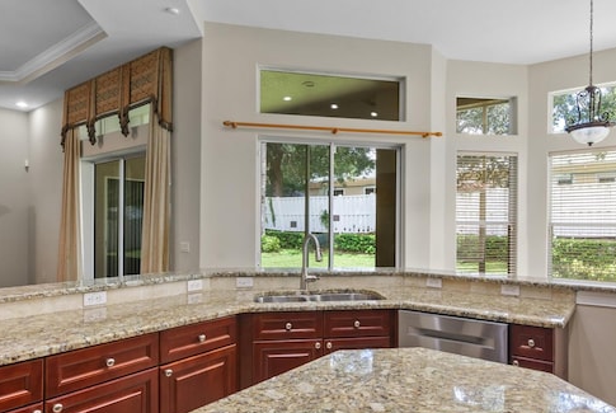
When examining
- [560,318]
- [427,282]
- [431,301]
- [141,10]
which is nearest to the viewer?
[560,318]

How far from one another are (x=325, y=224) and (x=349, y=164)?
714mm

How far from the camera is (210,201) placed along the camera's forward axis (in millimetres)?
4053

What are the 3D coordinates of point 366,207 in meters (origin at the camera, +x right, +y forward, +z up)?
(0.66, 4.44, -0.01)

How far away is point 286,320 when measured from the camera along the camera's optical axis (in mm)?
2453

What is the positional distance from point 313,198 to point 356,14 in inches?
73.6

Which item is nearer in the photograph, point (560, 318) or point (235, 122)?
point (560, 318)

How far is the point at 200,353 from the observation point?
2.21 m

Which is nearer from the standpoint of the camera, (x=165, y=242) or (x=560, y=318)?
(x=560, y=318)

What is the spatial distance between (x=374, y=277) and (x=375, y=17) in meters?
2.51

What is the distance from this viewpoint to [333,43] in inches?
168

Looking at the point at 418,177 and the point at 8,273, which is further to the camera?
the point at 8,273

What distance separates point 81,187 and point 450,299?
16.3 ft

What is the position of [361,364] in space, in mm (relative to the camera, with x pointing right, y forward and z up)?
(177, 1293, -513)

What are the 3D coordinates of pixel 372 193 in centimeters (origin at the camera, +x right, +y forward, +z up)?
(74, 446, 14)

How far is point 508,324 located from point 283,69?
10.7 ft

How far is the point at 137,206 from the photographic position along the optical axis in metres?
5.00

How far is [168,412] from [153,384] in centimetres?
18

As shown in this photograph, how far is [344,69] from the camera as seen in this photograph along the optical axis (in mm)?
4279

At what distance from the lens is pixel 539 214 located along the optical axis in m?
4.96

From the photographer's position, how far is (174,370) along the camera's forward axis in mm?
2089

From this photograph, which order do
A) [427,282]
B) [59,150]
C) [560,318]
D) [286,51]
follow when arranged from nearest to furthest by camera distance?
1. [560,318]
2. [427,282]
3. [286,51]
4. [59,150]

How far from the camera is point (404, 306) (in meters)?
2.46
